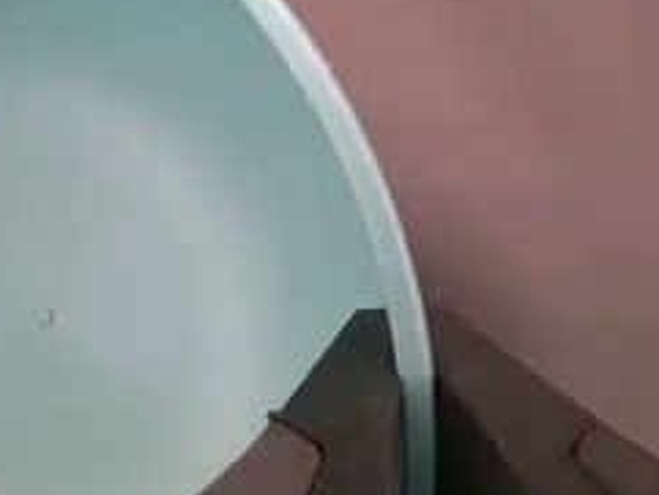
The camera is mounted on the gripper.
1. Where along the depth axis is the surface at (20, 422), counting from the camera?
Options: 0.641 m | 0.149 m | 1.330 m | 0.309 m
0.149 m
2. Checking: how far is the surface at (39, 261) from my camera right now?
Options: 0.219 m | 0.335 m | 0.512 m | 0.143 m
0.143 m
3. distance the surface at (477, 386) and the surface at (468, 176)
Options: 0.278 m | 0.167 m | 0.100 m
0.167 m
